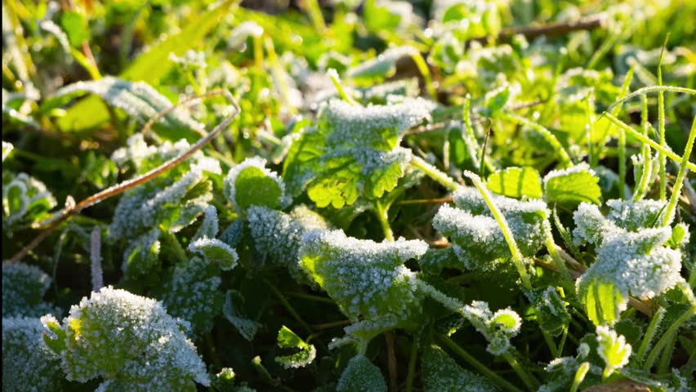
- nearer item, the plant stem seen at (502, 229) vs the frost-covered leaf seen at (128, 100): the plant stem
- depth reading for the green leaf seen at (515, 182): 24 cm
